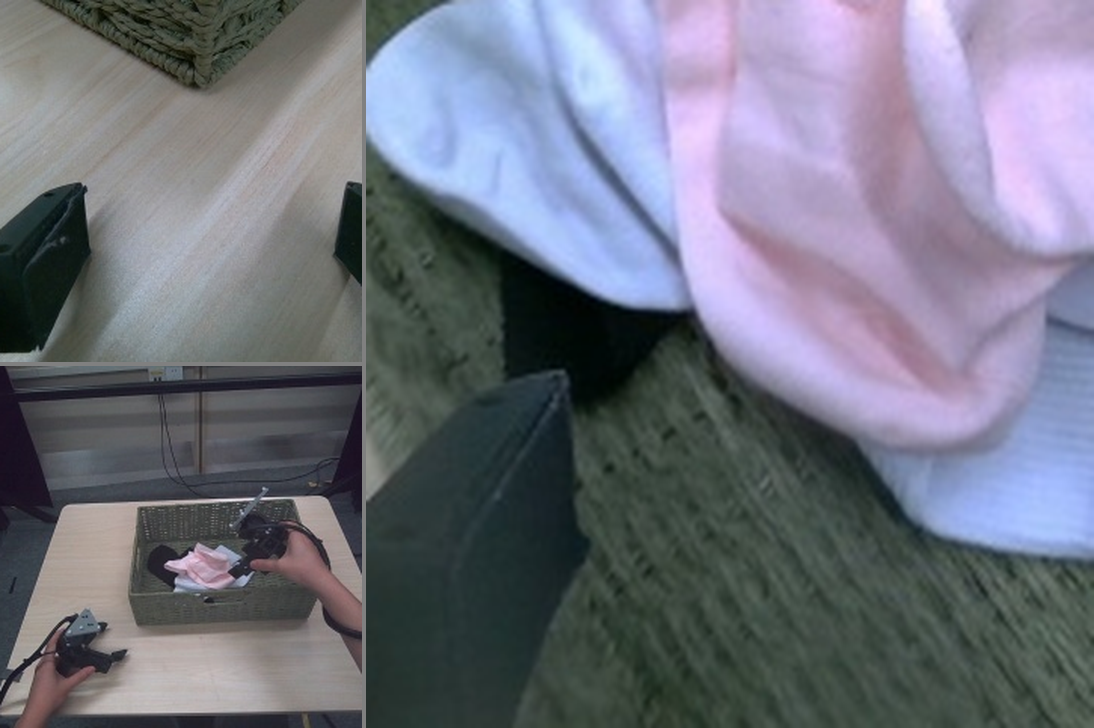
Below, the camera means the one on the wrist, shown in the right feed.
Input: How far is the pink socks @ (880, 152) from where the picture was taken (cm)? Tell me briefly.
Output: Estimated at 16.9 centimetres.
Input: How far is the spot at (657, 299) from where the picture was taken (cm)? Tell me briefly.
Output: Estimated at 20.5 centimetres.
Input: How far is the spot at (949, 169) from where the picture was taken (cm)? Tell me briefly.
Output: Estimated at 15.8 centimetres.
Input: How far is the spot at (718, 131) from where the picture was taken (cm)? Tell me briefly.
Output: Estimated at 19.1 centimetres.
Input: How far is the spot at (840, 709) from where the picture was taken (cm)? Tell me briefly.
Output: Estimated at 20.5 centimetres.
Input: How far is the spot at (571, 266) from where the picture was taken (cm)? Tell me briefly.
Output: Estimated at 20.5 centimetres.
Input: Range to the spot at (689, 355) (cm)? Tell me briefly.
Output: Estimated at 22.3 centimetres.
Input: Depth to the spot at (408, 262), please. In cm, please. Answer in a sentence.
Output: It's about 23.5 centimetres away.
